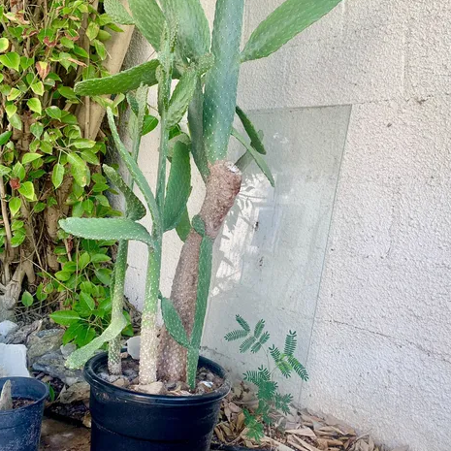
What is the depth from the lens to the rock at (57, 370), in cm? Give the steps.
Opposite edges: (34, 359), (84, 380)
Real size parallel to the image plane ≈ 19.1 cm
Apparent size = √((84 − 34)² + (380 − 359)²) = 54 px
Focal length ≈ 540 px
Distance from the camera = focal length × real size / apparent size = 540 × 19.1 / 54 = 191.0 cm
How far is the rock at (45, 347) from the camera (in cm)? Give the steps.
Opposite edges: (26, 353), (63, 331)
Real size parallel to the image plane ≈ 16.5 cm
Apparent size = √((63 − 26)² + (353 − 331)²) = 43 px
Distance from the camera = focal length × real size / apparent size = 540 × 16.5 / 43 = 207.2 cm
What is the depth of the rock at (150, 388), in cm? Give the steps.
Opposite edges: (133, 390), (164, 386)
Real size parallel to the image plane ≈ 6.9 cm
Apparent size = √((164 − 133)² + (390 − 386)²) = 31 px
Distance from the camera = focal length × real size / apparent size = 540 × 6.9 / 31 = 120.2 cm
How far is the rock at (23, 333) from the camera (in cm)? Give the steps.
Opposite edges: (6, 343), (42, 320)
Real size parallel to the image plane ≈ 17.2 cm
Apparent size = √((42 − 6)² + (343 − 320)²) = 43 px
Distance from the camera = focal length × real size / apparent size = 540 × 17.2 / 43 = 216.0 cm
